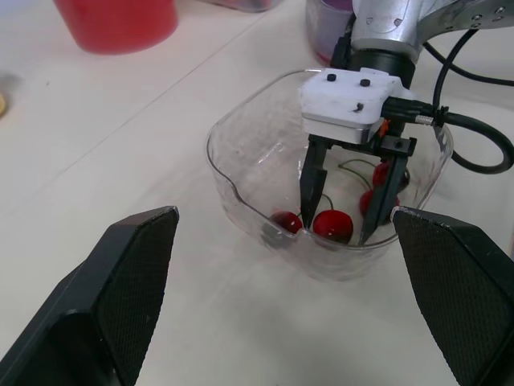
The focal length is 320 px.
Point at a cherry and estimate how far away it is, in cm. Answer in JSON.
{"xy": [332, 225], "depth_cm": 23.7}
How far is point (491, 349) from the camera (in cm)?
6.0
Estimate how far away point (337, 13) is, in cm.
34.1
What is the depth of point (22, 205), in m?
0.295
